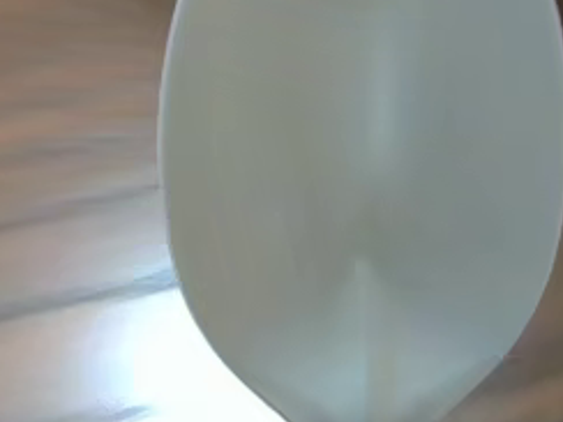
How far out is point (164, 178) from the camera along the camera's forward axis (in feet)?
0.38

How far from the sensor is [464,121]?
0.11 meters

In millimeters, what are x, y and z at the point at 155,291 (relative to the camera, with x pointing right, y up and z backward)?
(-23, -15, -142)

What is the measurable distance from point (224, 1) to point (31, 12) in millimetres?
38

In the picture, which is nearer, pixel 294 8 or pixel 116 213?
pixel 294 8

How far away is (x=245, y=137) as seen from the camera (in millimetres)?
109

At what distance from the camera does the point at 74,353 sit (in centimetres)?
14.7

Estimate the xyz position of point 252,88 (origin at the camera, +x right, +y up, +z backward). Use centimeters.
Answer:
(-0.4, 1.7, -10.8)

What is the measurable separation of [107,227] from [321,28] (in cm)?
5.7

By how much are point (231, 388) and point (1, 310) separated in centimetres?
4.6

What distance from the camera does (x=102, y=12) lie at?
12.6cm

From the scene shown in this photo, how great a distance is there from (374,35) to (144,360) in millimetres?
79

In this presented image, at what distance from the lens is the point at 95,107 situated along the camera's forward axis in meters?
0.13

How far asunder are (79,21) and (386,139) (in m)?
0.06

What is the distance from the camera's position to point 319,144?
4.16 inches

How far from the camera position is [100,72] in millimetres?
130

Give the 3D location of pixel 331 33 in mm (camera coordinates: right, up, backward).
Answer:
(7, 24, -104)

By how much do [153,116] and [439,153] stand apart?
0.05 metres

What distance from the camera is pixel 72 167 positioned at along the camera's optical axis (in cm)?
13.5
